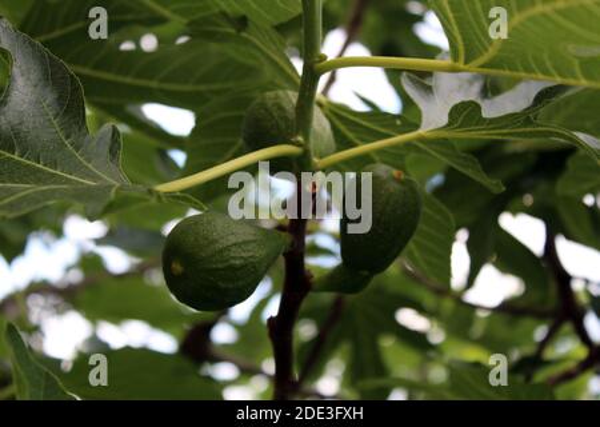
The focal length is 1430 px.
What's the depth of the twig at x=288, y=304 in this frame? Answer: Depth: 54.7 cm.
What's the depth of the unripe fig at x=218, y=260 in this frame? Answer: Depth: 50.7 cm.
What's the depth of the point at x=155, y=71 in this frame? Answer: Depth: 67.1 cm.
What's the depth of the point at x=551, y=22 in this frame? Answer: Depth: 50.3 cm.
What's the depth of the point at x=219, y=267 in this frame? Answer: Depth: 50.9 cm.
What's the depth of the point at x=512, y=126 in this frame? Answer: Depth: 54.2 cm.
